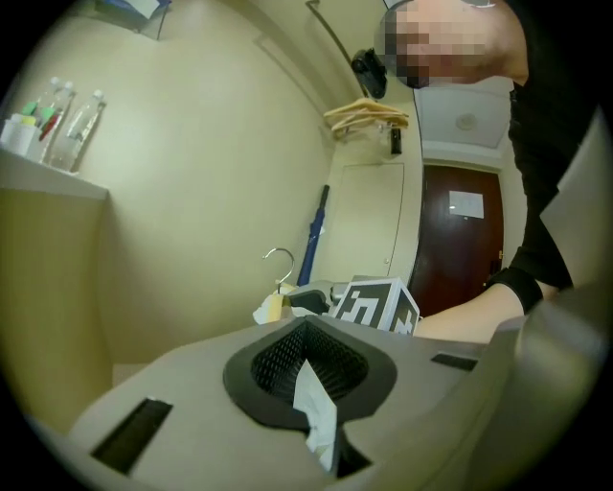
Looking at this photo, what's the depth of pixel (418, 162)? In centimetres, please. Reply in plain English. Pixel (418, 162) lies at roughly 60.0 centimetres from the camera.
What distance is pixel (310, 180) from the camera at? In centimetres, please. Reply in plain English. In camera coordinates, pixel (310, 180) has a depth of 77.2 centimetres.
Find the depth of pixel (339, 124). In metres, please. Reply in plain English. From the viewpoint of this photo, pixel (339, 124) is 0.704 metres away.
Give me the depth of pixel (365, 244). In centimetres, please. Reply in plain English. Pixel (365, 244) is at a depth of 71.5 centimetres.
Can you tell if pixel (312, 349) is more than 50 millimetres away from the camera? Yes.
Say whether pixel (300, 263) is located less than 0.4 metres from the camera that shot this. No.
